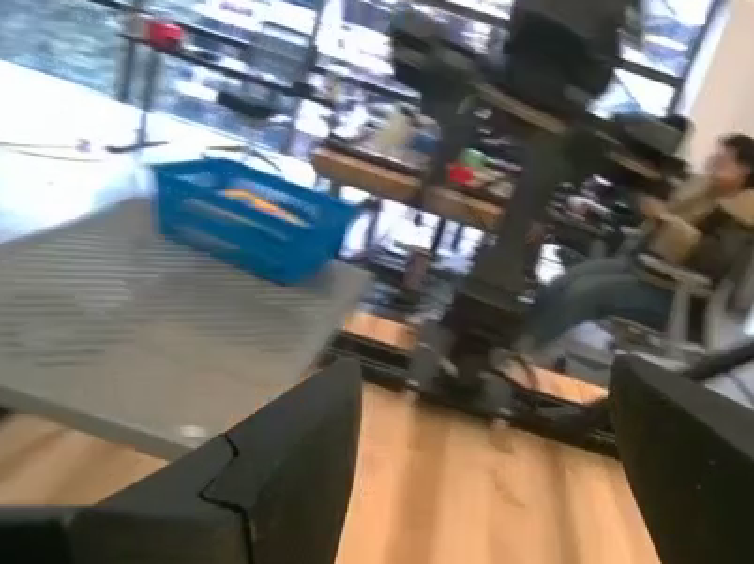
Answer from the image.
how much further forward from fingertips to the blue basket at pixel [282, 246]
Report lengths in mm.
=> 373mm
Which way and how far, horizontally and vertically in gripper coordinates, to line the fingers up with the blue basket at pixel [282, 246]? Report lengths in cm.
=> left: 14cm, then down: 9cm
